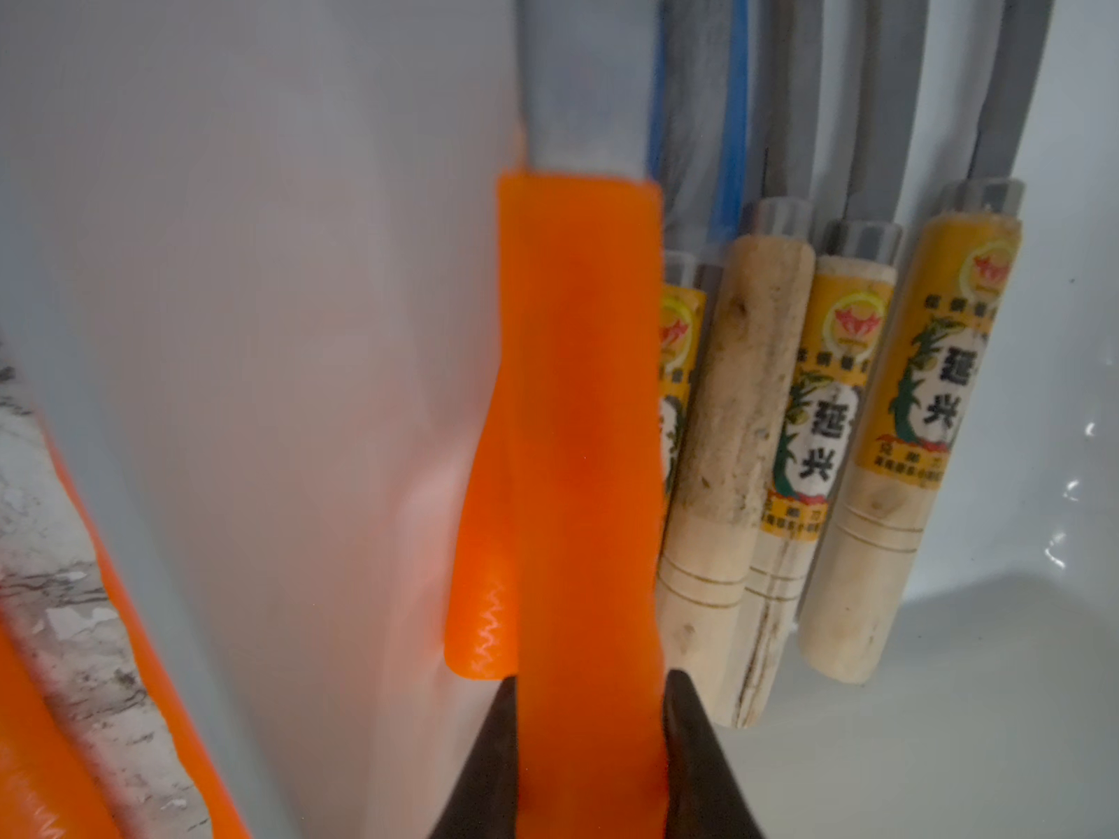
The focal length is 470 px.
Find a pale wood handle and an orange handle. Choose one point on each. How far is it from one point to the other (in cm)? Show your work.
Pale wood handle: pixel (748, 362), depth: about 11.1 cm
Orange handle: pixel (21, 788), depth: about 12.6 cm
Difference in the image plane: about 21.8 cm
Depth difference = 12.6 - 11.1 = 1.5 cm
Distance = sqrt(difference in the image plane^2 + depth difference^2) = sqrt(21.8^2 + 1.5^2) = 21.9 cm
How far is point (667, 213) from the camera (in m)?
0.110
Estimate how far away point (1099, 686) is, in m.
0.147
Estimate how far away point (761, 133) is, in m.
0.109
